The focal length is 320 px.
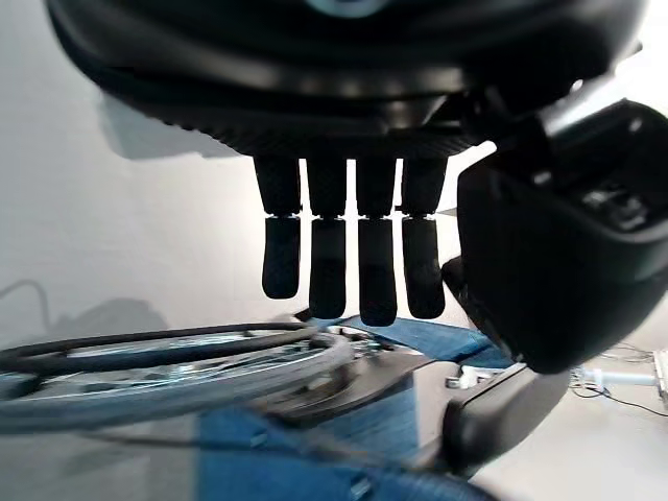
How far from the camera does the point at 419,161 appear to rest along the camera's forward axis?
11.2 centimetres

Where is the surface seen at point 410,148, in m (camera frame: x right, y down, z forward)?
(0.017, -0.031, 0.088)

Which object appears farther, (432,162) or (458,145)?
(432,162)

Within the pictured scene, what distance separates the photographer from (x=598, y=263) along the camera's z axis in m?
0.06

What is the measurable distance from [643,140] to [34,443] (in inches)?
12.42

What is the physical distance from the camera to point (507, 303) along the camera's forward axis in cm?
7.6

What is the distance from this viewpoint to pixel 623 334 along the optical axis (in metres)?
0.06

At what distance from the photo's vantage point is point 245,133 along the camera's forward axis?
0.07 m

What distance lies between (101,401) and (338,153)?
8.29 inches

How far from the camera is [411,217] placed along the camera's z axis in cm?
13.2

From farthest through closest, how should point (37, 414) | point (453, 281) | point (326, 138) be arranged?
point (37, 414) → point (453, 281) → point (326, 138)

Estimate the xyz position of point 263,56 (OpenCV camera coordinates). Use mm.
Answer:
(-13, -31, 49)

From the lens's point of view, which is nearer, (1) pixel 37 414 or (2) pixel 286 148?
(2) pixel 286 148

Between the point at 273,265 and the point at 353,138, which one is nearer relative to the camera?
the point at 353,138

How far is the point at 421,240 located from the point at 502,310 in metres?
0.06

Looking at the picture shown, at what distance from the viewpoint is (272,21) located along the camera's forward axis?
4.2 centimetres

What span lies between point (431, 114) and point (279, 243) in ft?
0.29

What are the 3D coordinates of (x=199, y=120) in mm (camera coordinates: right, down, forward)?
(-30, -28, 64)

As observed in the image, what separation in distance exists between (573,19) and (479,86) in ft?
0.05

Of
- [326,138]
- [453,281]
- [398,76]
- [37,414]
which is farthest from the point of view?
[37,414]

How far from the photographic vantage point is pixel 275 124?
0.07 metres

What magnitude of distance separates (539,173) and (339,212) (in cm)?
9.3

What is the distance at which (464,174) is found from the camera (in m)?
0.07
